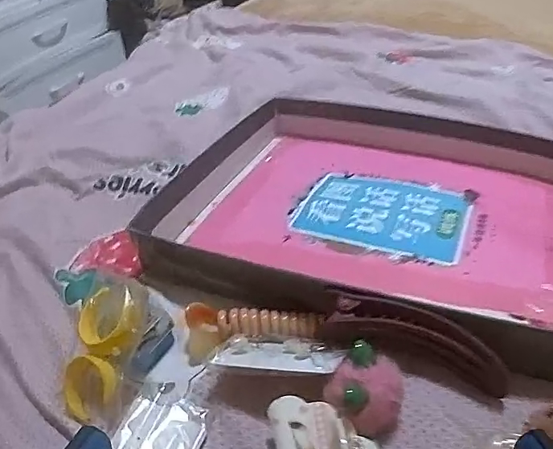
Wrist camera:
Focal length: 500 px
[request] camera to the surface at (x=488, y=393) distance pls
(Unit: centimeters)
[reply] 22.5 centimeters
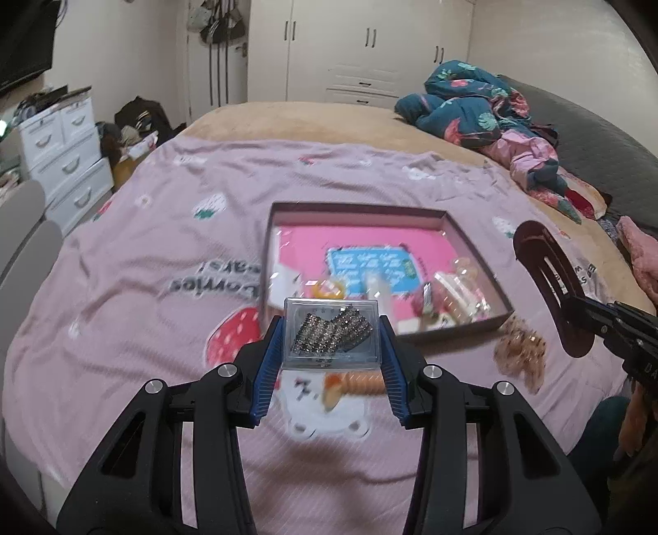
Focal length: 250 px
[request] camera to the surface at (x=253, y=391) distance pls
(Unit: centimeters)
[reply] 7.0 centimeters
